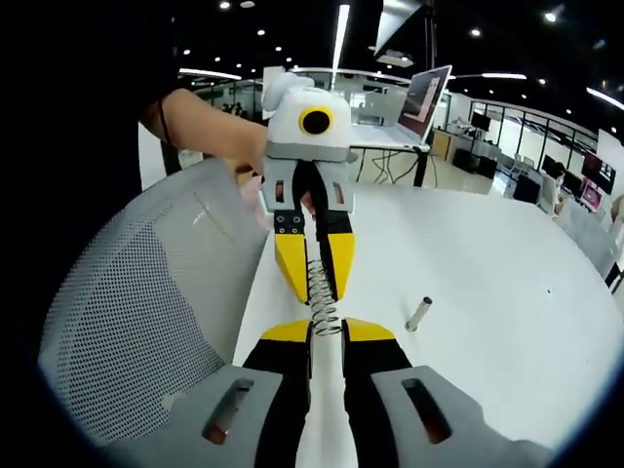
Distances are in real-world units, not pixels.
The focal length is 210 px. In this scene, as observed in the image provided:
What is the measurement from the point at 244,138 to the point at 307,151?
0.390ft

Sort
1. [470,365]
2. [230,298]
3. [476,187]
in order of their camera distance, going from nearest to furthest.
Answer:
[470,365], [230,298], [476,187]

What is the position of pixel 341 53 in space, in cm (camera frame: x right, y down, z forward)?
(51.4, -432.0, 363.3)

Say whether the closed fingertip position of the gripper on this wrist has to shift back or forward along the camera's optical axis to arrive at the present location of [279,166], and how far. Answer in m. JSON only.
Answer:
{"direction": "forward", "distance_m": 0.050}

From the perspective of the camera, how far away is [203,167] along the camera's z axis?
25.9 centimetres

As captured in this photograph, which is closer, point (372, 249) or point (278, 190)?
point (278, 190)

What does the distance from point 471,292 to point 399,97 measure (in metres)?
5.383

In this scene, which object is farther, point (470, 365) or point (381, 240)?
point (381, 240)

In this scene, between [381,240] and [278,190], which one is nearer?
[278,190]

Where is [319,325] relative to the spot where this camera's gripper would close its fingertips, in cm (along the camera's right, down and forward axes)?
(-0.5, -0.3, -0.6)

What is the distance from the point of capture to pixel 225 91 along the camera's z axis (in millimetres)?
3739

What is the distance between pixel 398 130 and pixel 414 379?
2.493 feet

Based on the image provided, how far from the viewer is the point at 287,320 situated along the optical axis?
0.233 meters

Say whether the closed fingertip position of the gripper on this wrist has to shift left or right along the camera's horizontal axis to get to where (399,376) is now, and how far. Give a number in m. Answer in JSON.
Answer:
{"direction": "right", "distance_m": 0.022}

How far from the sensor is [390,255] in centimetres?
33.5

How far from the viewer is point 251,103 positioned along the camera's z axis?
399.8 centimetres

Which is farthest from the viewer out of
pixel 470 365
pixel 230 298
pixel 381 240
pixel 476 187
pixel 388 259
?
pixel 476 187

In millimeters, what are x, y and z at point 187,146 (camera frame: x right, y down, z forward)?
(-205, -130, 252)

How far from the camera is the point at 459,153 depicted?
149.15 inches

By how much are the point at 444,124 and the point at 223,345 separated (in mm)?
6031

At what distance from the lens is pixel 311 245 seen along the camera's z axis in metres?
0.358

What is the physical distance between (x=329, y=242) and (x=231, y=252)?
7.90 inches

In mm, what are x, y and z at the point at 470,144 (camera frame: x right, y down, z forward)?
(3530, -2027, 3624)

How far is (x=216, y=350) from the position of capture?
194 millimetres

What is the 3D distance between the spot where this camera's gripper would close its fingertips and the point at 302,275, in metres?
0.037

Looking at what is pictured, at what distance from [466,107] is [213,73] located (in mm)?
6428

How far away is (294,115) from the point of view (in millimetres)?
146
